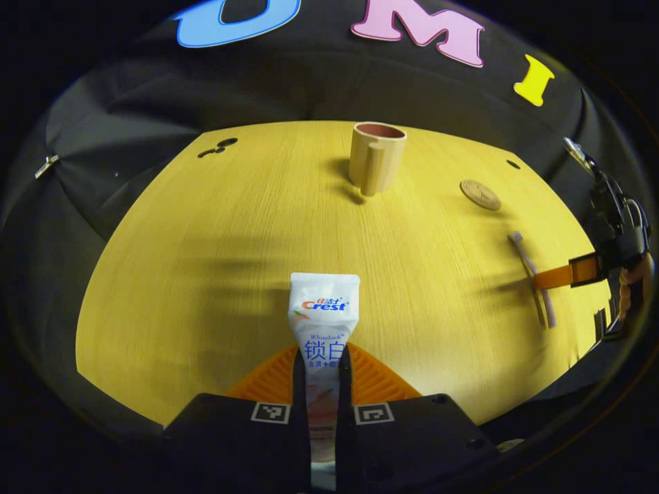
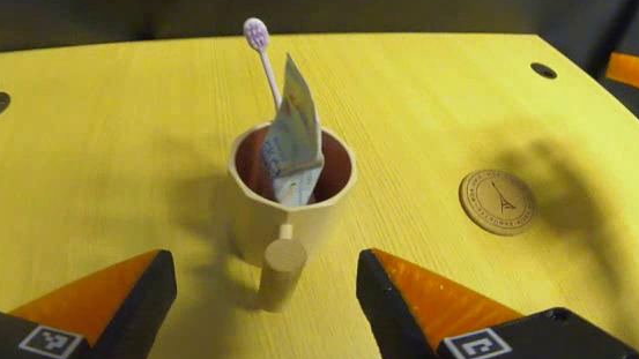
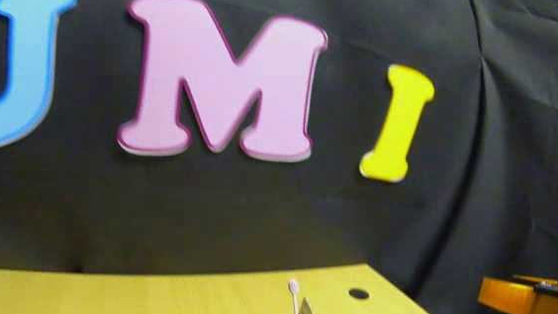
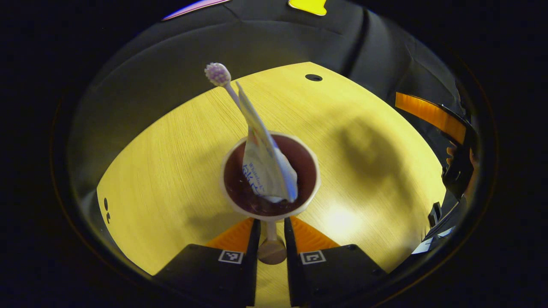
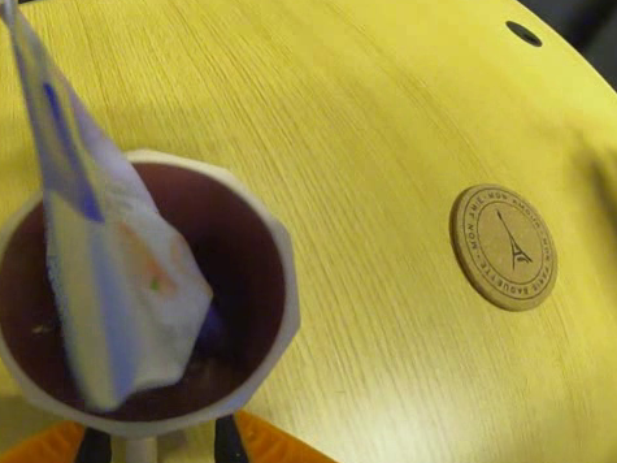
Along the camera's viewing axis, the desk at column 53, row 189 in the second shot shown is 27.0 cm out.
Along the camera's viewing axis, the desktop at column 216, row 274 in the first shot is 22.7 cm out.
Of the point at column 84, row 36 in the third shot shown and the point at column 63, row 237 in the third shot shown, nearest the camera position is the point at column 84, row 36 in the third shot shown.
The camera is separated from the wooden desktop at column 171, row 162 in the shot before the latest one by 22.1 cm.
